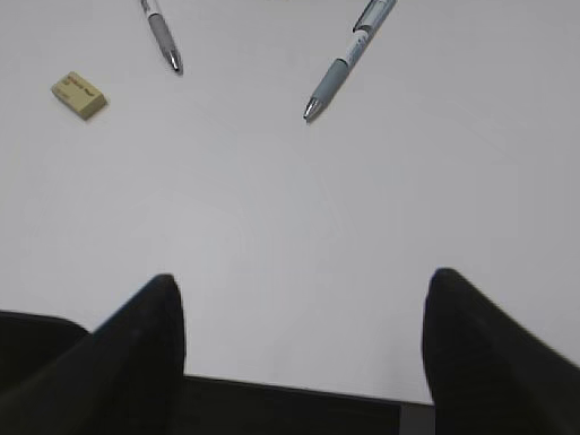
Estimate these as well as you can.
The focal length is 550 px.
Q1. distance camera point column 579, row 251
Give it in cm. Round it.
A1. Roughly 33 cm.

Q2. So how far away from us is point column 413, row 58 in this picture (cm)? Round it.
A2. Roughly 40 cm.

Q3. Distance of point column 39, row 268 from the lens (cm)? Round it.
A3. Roughly 35 cm.

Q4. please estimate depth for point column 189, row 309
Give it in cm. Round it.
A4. Roughly 33 cm.

